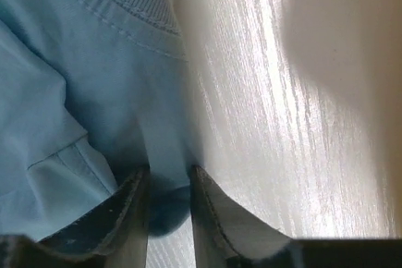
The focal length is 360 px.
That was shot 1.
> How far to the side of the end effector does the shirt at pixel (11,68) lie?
left by 58 millimetres
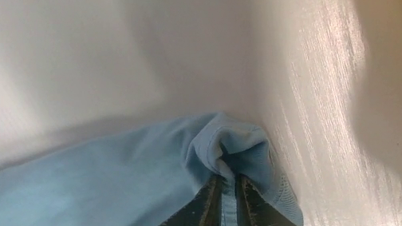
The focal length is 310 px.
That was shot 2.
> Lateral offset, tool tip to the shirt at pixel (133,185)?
left by 52 millimetres
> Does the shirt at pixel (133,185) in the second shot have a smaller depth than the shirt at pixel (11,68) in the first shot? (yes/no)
no
